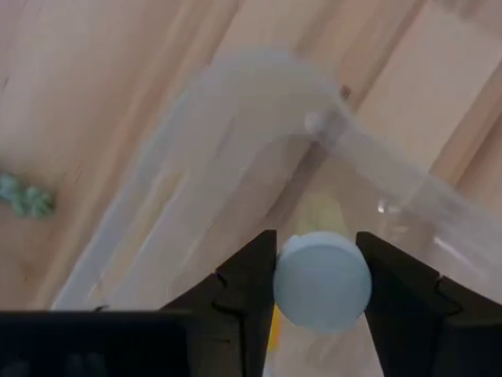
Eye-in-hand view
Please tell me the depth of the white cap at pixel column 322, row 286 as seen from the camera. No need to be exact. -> 8cm from the camera.
